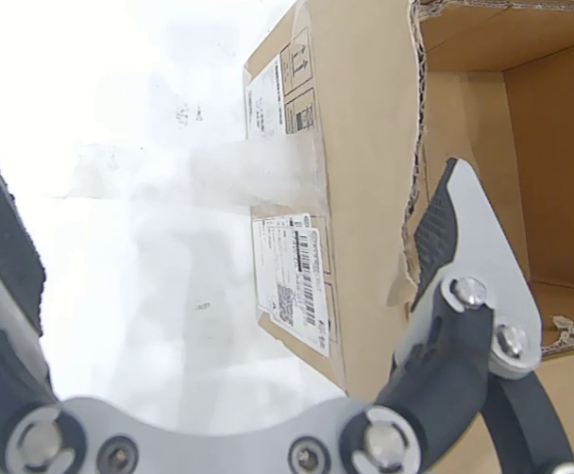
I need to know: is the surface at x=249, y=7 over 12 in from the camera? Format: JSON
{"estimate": true}
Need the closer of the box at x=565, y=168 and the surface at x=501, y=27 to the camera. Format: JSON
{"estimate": "surface at x=501, y=27"}
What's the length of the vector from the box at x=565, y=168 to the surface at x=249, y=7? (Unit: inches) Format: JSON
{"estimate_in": 13.5}
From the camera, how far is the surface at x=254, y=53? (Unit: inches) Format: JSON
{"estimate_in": 14.2}
